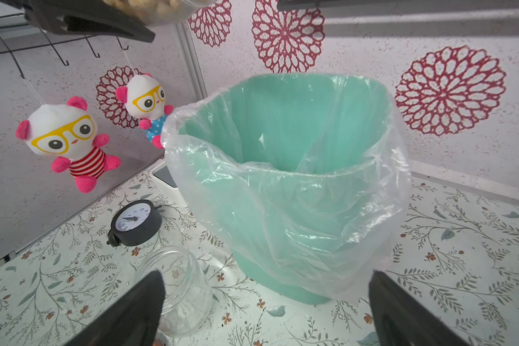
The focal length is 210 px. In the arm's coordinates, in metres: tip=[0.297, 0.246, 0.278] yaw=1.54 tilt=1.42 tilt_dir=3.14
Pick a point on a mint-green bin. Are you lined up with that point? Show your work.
Mint-green bin: pixel (287, 156)
Where the gripper would land, going straight down: below the picture
Gap right in the picture ≈ 0.015 m
Gap up in the picture ≈ 0.281 m
Picture right, in the arm's axes = (cos(yaw), sin(yaw)) = (cos(1.54), sin(1.54)) = (0.031, 1.000)
Picture up, in the arm's axes = (-sin(yaw), cos(yaw)) = (-1.000, 0.031)
Move = gap right · picture right + gap up · picture up = 0.015 · (0.031, 1.000) + 0.281 · (-1.000, 0.031) = (-0.281, 0.024) m
New position = tip + move = (0.297, 0.246) + (-0.281, 0.024) = (0.016, 0.270) m
Distance to move = √((-0.281)² + 0.024²) = 0.282 m
Lined up (within 0.02 m)? 0.282 ≥ 0.02, so no
